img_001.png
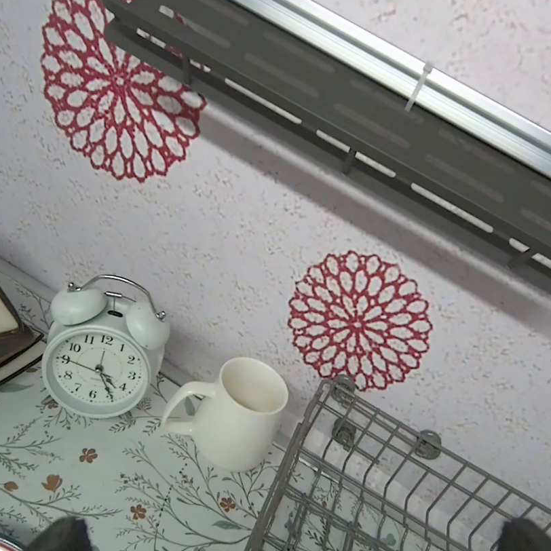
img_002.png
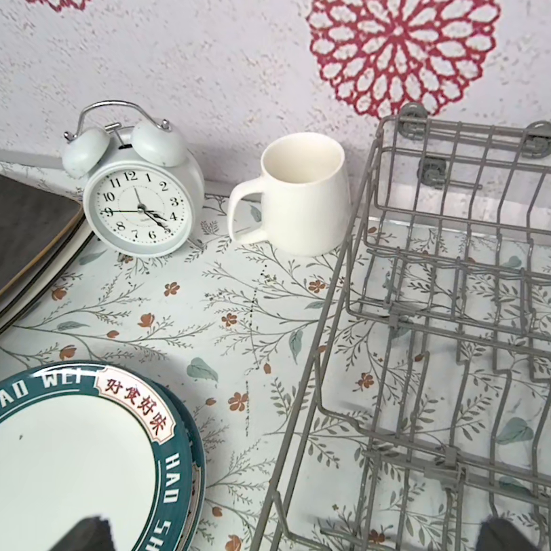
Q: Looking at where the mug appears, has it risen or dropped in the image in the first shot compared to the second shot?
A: Dropped.
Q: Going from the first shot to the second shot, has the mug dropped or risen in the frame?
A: Risen.
